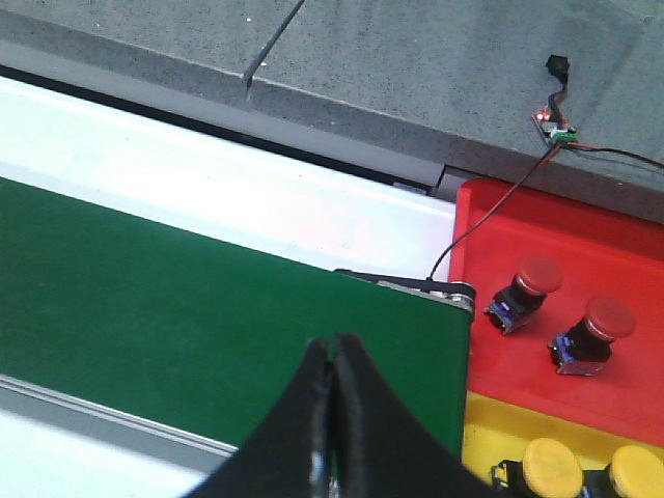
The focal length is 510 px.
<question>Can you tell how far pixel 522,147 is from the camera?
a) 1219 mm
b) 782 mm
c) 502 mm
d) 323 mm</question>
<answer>c)</answer>
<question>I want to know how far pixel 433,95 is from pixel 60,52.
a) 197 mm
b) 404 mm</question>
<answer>b)</answer>
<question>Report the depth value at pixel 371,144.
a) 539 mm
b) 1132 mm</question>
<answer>a)</answer>
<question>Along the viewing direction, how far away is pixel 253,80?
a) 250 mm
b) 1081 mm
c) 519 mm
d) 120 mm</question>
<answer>c)</answer>
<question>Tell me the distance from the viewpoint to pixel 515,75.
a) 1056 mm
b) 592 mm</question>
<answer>b)</answer>
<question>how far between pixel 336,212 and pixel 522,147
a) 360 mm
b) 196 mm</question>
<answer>b)</answer>
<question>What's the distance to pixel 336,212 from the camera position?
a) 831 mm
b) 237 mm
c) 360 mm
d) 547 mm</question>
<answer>d)</answer>
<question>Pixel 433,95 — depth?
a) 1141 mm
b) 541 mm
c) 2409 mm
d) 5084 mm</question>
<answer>b)</answer>
